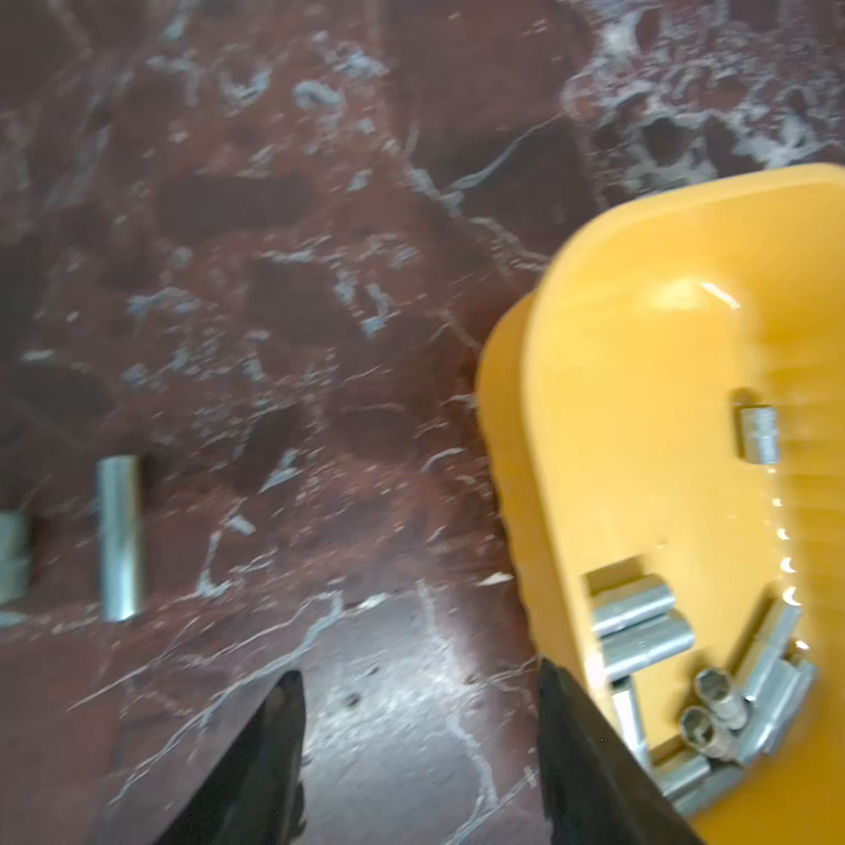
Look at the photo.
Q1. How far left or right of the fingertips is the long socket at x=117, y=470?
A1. 94 mm left.

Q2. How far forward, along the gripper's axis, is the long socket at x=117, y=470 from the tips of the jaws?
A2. 62 mm.

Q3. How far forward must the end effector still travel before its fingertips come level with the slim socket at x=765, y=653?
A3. 85 mm.

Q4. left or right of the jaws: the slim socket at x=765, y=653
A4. Right.

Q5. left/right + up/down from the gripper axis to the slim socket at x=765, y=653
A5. 155 mm right, then 97 mm down.

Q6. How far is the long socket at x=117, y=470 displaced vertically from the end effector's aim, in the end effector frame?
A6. 9 mm up.

